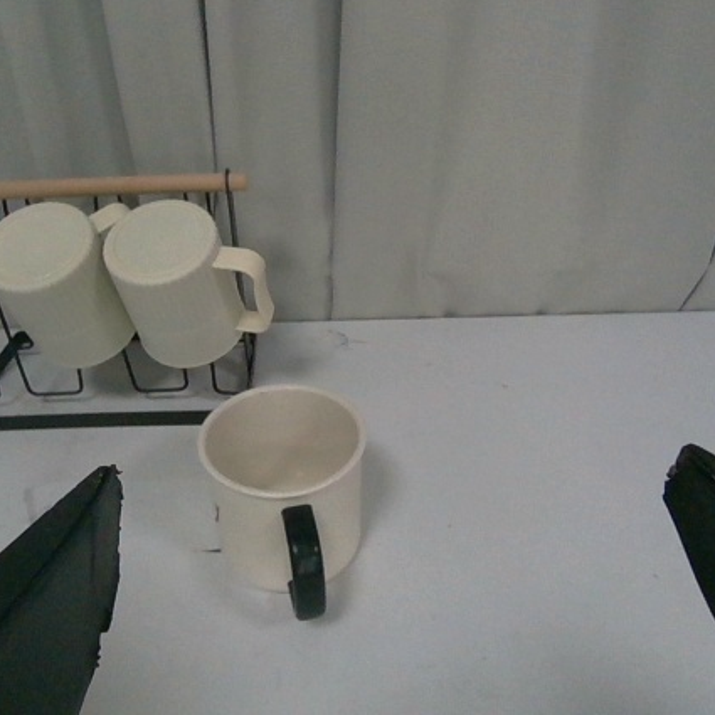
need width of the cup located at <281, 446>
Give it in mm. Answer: ~79 millimetres.
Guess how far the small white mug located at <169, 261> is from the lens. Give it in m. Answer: ~0.424 metres.
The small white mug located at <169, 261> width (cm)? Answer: ~8.8 centimetres.
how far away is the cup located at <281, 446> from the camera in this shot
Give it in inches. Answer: ~17.0 inches.
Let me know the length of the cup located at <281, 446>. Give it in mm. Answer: ~120 millimetres.
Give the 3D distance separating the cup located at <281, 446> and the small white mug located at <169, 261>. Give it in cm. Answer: ~13.8 centimetres.
